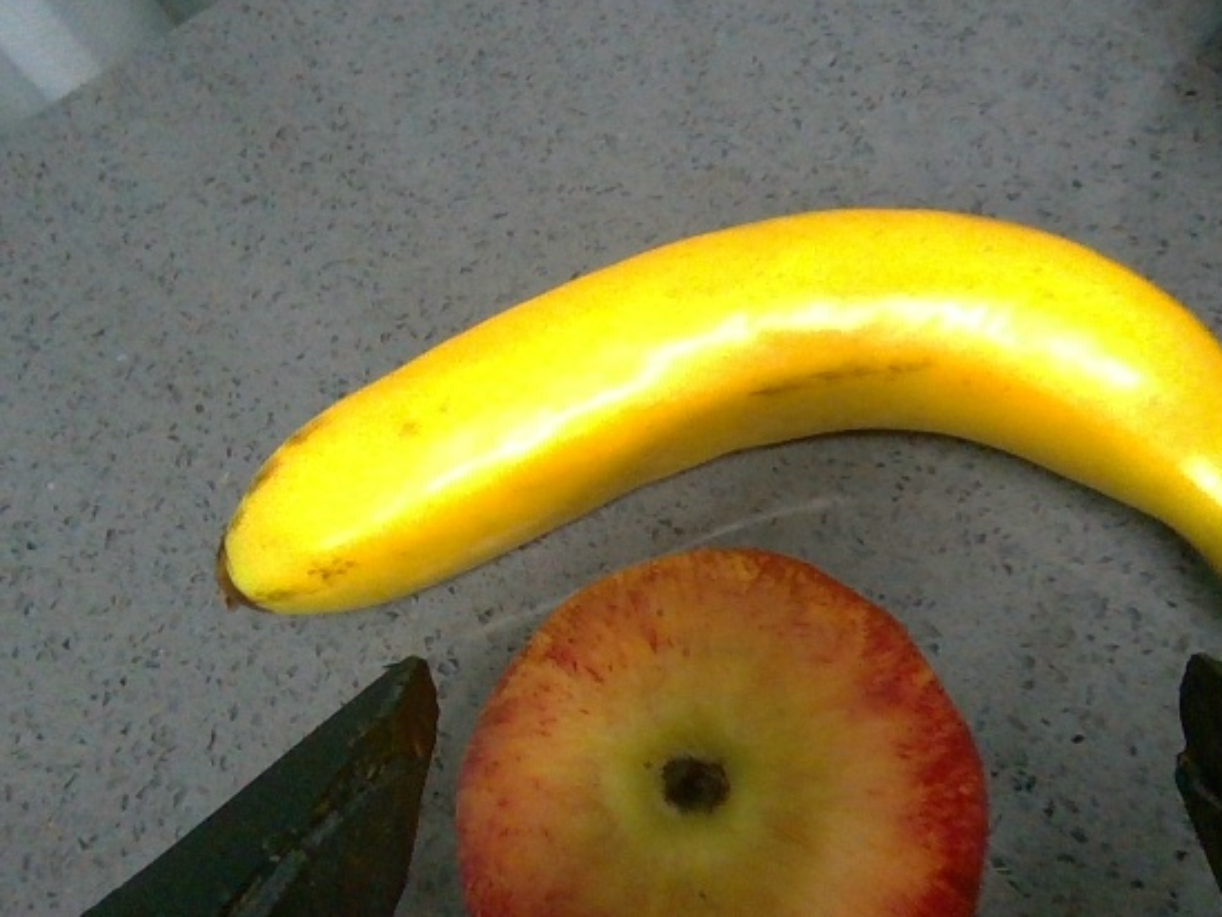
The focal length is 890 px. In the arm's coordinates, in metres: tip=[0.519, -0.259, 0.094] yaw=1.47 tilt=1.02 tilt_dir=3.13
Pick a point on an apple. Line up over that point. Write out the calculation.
Apple: pixel (720, 795)
Where the gripper would land: (789, 672)
Error right in the picture: about -0.008 m
Error up in the picture: about -0.014 m
Picture right, in the arm's axes = (cos(yaw), sin(yaw)) = (cos(1.47), sin(1.47)) = (0.101, 0.995)
Picture up, in the arm's axes = (-sin(yaw), cos(yaw)) = (-0.995, 0.101)
Move = error right * picture right + error up * picture up = -0.008 * (0.101, 0.995) + (-0.014) * (-0.995, 0.101) = (0.013, -0.009) m
Target = tip + move = (0.519, -0.259) + (0.013, -0.009) = (0.532, -0.268) m
Length of the move = sqrt(0.013^2 + (-0.009)^2) = 0.016 m
Lined up already (within 0.02 m)? 0.016 < 0.02, so yes
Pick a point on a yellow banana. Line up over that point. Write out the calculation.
Yellow banana: pixel (991, 332)
Where the gripper would land: (789, 672)
Error right in the picture: about 0.034 m
Error up in the picture: about 0.062 m
Picture right, in the arm's axes = (cos(yaw), sin(yaw)) = (cos(1.47), sin(1.47)) = (0.101, 0.995)
Picture up, in the arm's axes = (-sin(yaw), cos(yaw)) = (-0.995, 0.101)
Move = error right * picture right + error up * picture up = 0.034 * (0.101, 0.995) + 0.062 * (-0.995, 0.101) = (-0.058, 0.040) m
Target = tip + move = (0.519, -0.259) + (-0.058, 0.040) = (0.461, -0.219) m
Length of the move = sqrt((-0.058)^2 + 0.040^2) = 0.070 m
Lined up already (within 0.02 m)? 0.070 >= 0.02, so no
